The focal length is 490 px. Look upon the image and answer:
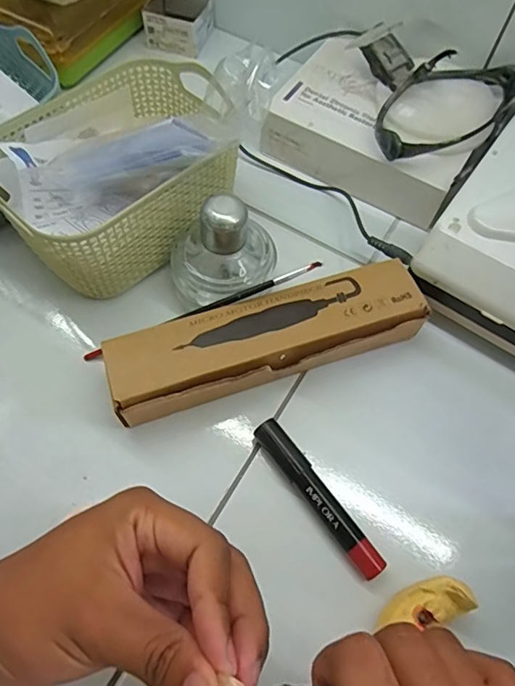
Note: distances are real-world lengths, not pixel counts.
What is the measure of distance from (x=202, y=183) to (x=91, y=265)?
0.313ft

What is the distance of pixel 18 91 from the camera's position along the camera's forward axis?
16.12 inches

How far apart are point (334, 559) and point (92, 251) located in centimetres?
23.9

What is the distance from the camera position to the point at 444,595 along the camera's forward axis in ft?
0.86

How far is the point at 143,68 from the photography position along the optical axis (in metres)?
0.37

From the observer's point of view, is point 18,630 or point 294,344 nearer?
point 18,630

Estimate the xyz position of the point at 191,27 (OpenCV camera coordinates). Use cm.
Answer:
(-6.3, -30.5, 47.1)

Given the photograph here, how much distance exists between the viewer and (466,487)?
326mm

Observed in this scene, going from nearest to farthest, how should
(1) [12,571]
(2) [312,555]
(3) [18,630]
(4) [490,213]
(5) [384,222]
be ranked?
1. (3) [18,630]
2. (1) [12,571]
3. (2) [312,555]
4. (4) [490,213]
5. (5) [384,222]

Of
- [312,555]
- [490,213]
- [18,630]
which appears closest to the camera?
[18,630]

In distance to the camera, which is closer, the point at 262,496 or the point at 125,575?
the point at 125,575

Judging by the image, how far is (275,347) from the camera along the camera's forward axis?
0.31m

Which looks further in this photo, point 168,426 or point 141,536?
point 168,426

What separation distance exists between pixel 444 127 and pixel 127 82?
0.25 metres

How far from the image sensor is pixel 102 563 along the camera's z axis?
0.20 m

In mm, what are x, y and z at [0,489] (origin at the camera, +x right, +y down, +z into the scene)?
(-161, 92, 306)

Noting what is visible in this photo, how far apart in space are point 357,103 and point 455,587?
0.36 meters

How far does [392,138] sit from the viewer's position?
356 millimetres

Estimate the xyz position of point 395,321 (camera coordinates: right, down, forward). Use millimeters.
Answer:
(93, -14, 328)

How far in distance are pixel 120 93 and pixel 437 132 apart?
0.822 ft

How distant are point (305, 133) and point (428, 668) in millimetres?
367

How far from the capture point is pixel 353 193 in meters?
0.42

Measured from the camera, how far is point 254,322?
320 millimetres
